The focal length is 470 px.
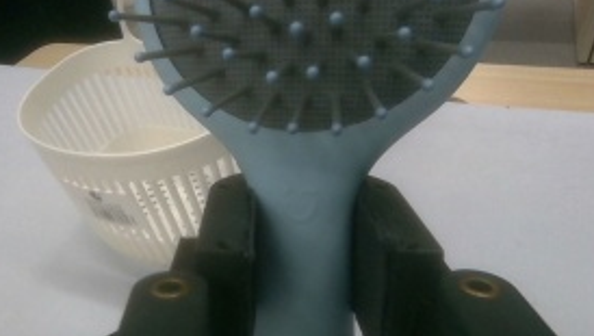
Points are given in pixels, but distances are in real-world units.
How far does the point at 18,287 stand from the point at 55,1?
4.323ft

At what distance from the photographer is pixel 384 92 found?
0.286ft

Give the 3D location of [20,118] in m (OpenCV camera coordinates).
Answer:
(-0.161, -0.029, 0.262)

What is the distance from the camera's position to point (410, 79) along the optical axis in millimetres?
84

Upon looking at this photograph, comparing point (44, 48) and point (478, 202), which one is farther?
point (44, 48)

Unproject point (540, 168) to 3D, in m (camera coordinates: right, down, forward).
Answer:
(0.162, 0.000, 0.328)

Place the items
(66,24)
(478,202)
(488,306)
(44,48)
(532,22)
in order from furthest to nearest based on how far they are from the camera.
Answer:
(532,22), (66,24), (44,48), (478,202), (488,306)

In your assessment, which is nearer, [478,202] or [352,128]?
[352,128]

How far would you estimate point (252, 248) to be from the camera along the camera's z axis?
3.05 inches

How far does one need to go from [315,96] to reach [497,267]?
0.226 meters

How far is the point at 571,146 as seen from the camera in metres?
0.341

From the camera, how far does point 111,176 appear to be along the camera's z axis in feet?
0.763

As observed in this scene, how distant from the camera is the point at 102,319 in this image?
0.272 meters

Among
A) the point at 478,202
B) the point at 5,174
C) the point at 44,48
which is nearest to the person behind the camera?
the point at 478,202

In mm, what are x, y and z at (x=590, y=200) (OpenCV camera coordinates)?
(179, 20, 303)

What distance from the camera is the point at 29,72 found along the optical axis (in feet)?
1.772

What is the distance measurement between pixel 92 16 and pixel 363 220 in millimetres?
1662

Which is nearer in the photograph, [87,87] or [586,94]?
[87,87]

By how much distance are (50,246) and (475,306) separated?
326mm

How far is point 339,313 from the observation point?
0.305ft

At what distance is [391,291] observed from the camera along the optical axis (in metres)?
0.077

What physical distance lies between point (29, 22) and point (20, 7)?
47 millimetres

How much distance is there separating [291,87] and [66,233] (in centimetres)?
30.3
